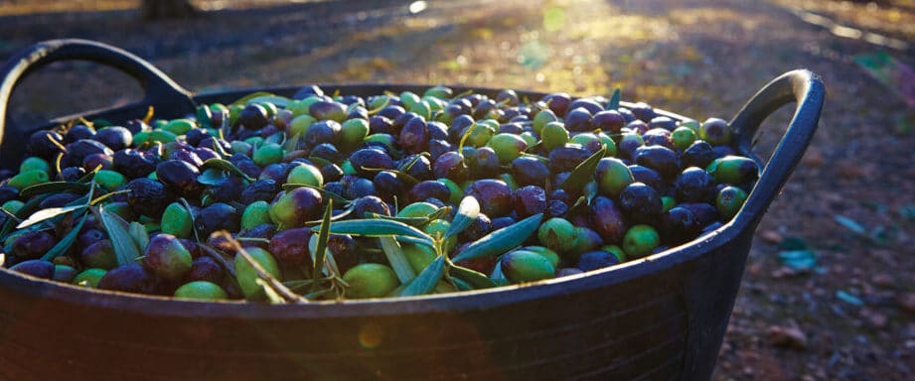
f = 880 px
- what is distance between the surface at [164, 313] and the tub handle seen at [792, 137]
Give it in centimeters. Digits only.
= 26.6
- what is distance between the dark purple olive seen at [130, 280] and the surface at [498, 249]
Give it in centimeters. Digits only.
= 14.8
- what is distance between the green olive seen at [370, 281] and the olive leaf seen at [378, 229]
Give it in centimeters. Digits only.
= 2.3
